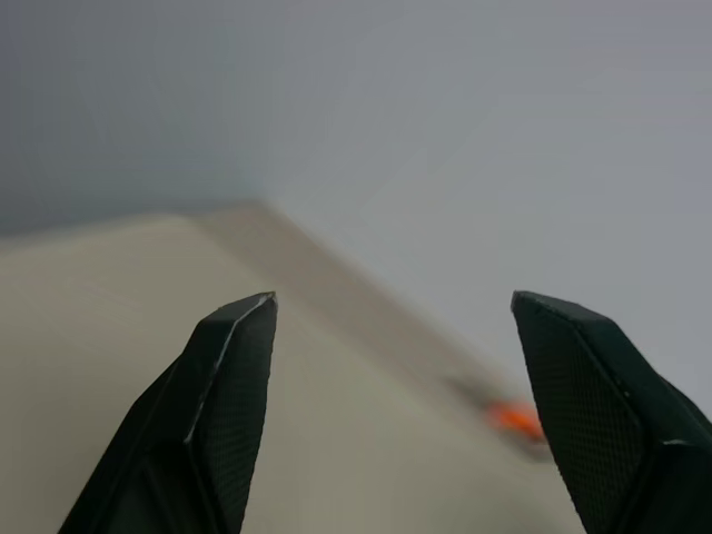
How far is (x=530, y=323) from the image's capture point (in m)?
0.095

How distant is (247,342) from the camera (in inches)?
3.14

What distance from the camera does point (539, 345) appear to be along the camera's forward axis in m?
0.090

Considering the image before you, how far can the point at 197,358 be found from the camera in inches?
2.68

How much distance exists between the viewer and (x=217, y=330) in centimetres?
7.4

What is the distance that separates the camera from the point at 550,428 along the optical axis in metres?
0.084

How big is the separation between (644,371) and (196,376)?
66mm

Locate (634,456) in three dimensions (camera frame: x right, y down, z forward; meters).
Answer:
(0.038, 0.026, 0.059)

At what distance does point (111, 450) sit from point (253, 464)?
0.094 feet

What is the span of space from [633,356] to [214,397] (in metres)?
0.063

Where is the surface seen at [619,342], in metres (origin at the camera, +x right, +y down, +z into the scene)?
(0.042, 0.012, 0.070)

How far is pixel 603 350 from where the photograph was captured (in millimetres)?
68

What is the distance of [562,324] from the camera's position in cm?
7.8

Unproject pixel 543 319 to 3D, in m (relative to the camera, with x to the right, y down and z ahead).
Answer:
(0.037, 0.010, 0.087)

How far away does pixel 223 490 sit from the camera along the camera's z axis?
6.4cm
